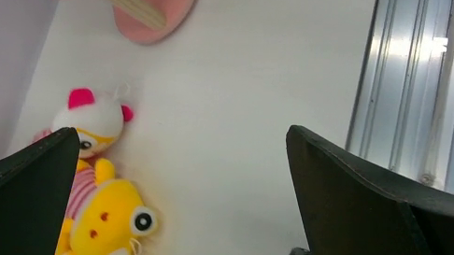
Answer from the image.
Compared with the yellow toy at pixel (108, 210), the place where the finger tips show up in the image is higher.
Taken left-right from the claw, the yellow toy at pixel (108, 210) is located 95 millimetres to the left.
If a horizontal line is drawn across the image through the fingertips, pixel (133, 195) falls below it.
